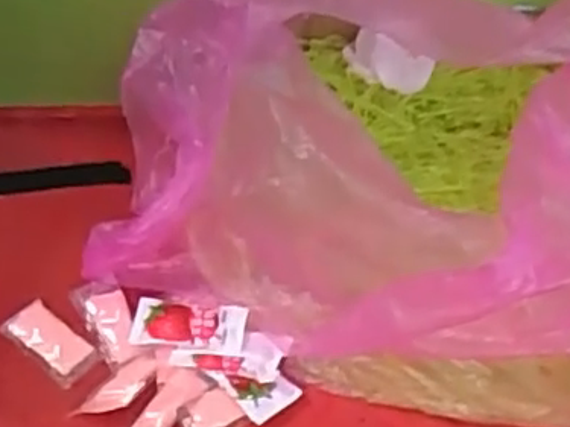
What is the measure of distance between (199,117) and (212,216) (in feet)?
0.16

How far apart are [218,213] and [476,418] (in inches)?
6.41

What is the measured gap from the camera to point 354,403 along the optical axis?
440 mm

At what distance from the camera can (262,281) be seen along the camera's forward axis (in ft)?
1.48

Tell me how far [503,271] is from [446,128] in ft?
0.59

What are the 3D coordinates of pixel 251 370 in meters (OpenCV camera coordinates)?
(-0.016, 0.076, 0.428)

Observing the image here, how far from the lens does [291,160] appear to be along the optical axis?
0.41 m

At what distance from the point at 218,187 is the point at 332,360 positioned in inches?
4.12

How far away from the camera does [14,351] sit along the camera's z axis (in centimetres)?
44.7

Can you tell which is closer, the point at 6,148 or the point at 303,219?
the point at 303,219

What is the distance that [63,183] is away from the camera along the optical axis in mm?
527

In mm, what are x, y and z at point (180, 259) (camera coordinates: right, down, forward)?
(-55, 24, 467)

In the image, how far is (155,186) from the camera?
1.445 feet

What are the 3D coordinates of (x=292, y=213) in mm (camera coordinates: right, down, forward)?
(4, 0, 421)

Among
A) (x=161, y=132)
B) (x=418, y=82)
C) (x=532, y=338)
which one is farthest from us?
(x=418, y=82)

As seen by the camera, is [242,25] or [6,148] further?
[6,148]

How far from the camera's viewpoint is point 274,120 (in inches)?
16.63

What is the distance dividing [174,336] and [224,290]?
0.04 m

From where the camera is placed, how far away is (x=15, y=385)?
1.435 feet

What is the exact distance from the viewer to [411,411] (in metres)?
0.43

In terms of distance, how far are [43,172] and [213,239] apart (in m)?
0.13

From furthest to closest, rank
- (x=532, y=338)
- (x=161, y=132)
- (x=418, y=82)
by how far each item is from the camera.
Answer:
(x=418, y=82) > (x=161, y=132) > (x=532, y=338)
